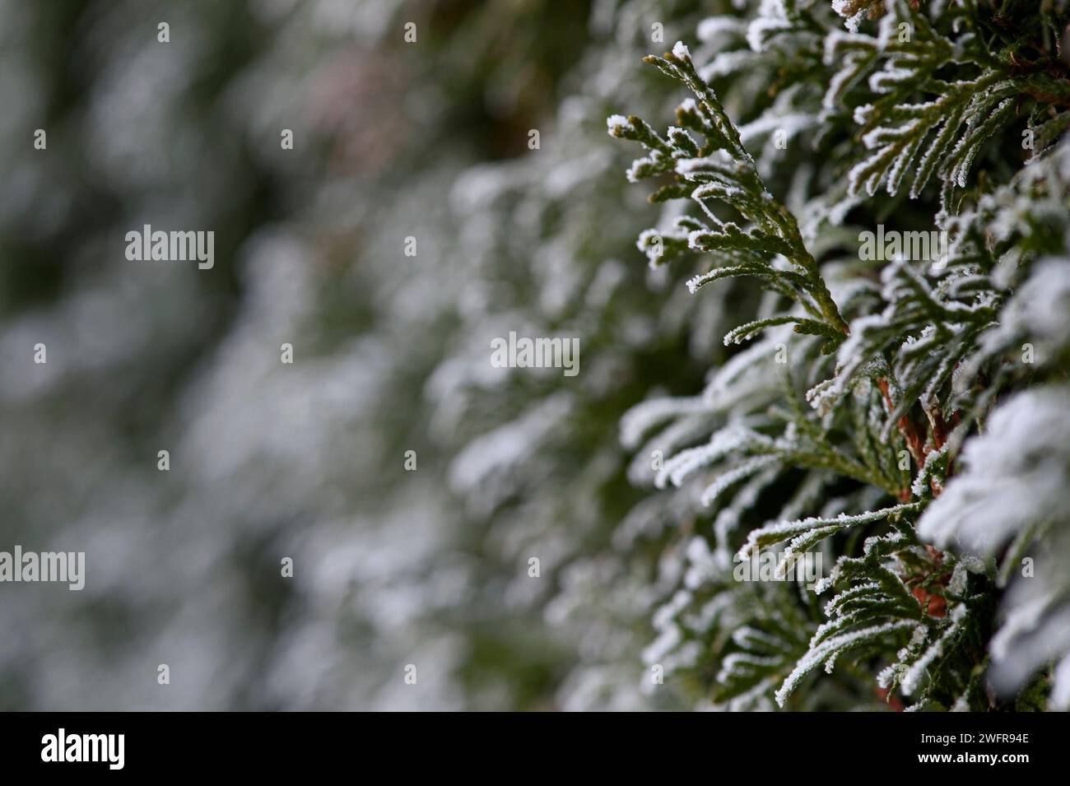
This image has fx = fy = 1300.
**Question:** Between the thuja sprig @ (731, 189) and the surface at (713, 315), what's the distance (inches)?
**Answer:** 5.5

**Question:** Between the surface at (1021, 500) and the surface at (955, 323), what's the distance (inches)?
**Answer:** 2.1

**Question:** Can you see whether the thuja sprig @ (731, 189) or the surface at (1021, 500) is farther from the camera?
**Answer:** thuja sprig @ (731, 189)

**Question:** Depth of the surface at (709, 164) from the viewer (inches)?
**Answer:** 10.8

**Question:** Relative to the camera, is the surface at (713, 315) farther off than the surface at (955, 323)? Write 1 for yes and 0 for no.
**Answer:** 1

